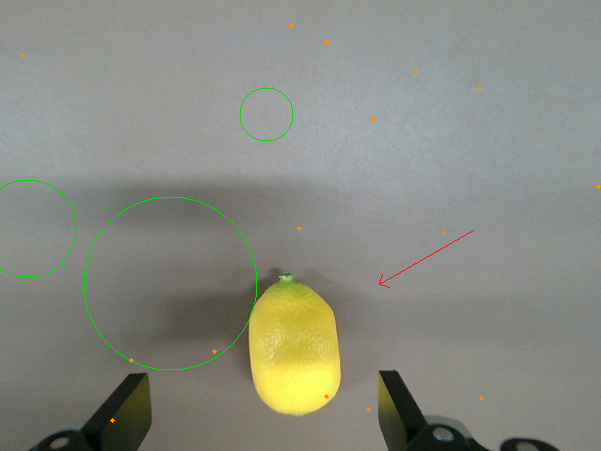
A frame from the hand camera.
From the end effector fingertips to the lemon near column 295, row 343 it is fifty-five millimetres.
